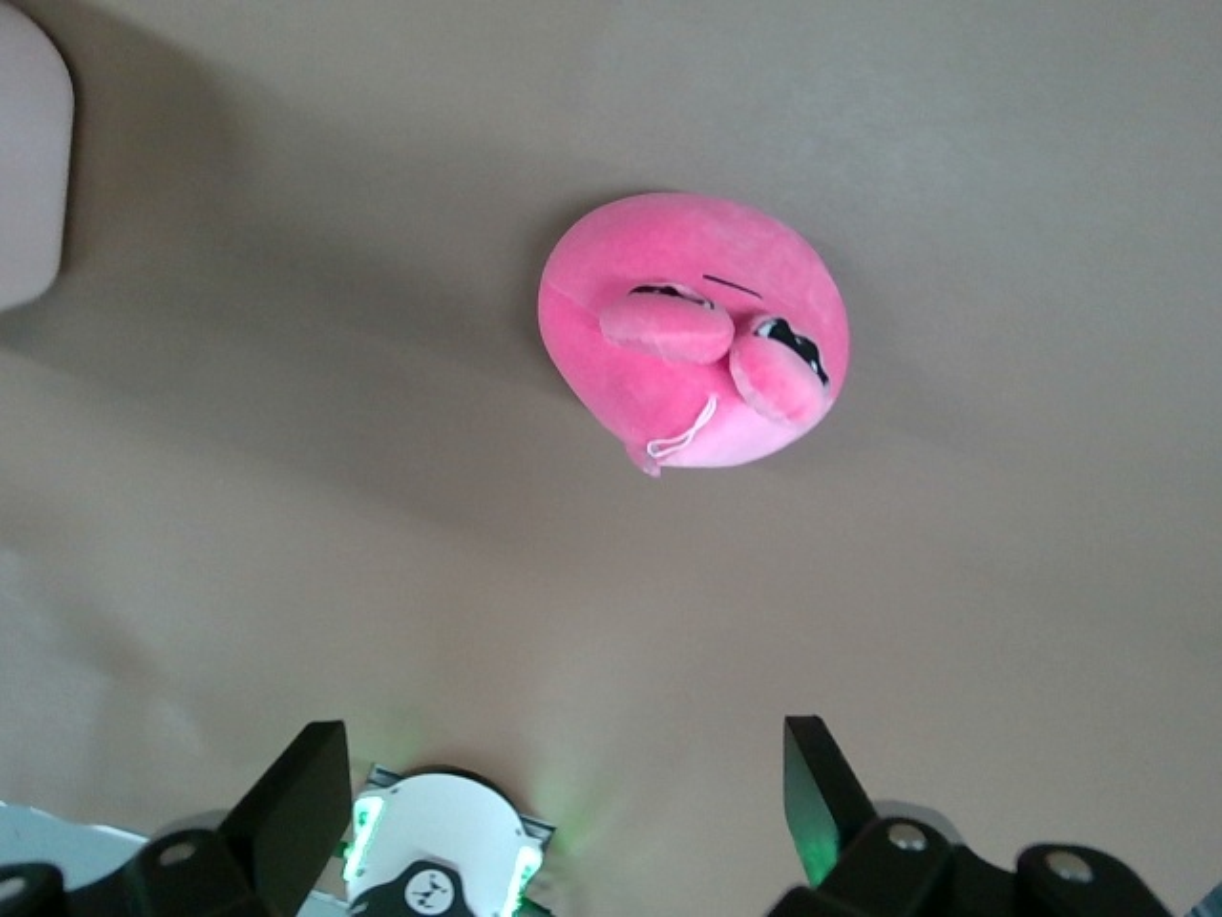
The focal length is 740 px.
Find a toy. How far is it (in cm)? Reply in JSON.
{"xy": [694, 323], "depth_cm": 32.4}
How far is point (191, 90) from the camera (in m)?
0.48
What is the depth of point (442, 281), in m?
0.51
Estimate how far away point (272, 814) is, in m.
0.12
